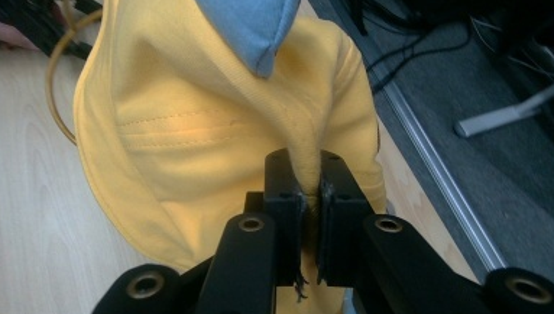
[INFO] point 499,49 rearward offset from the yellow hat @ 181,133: 150.6 centimeters
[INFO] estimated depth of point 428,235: 44.4 centimeters
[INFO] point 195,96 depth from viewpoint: 11.9 centimeters
